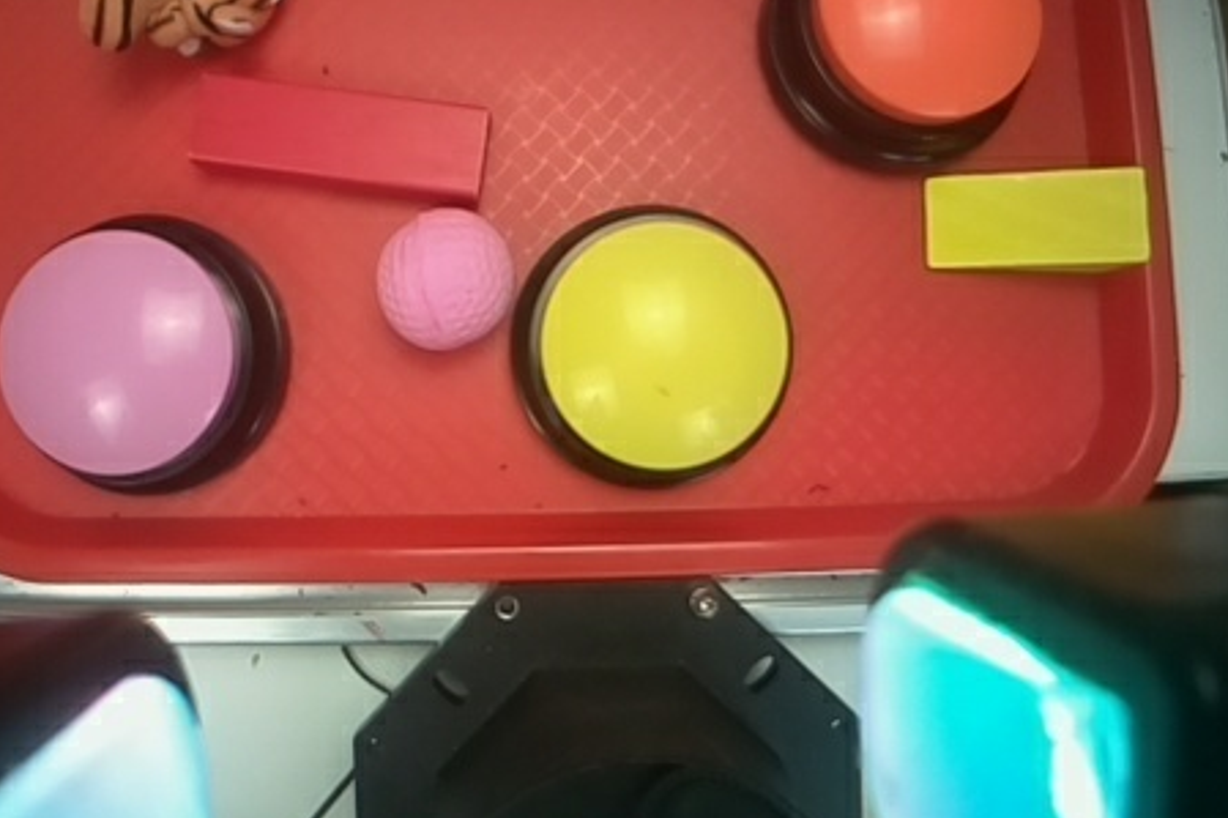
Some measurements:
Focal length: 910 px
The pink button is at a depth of 25.2 cm.
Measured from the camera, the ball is 24.9 cm away.
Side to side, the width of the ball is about 3.8 cm.
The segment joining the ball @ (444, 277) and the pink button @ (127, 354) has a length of 9.3 cm.
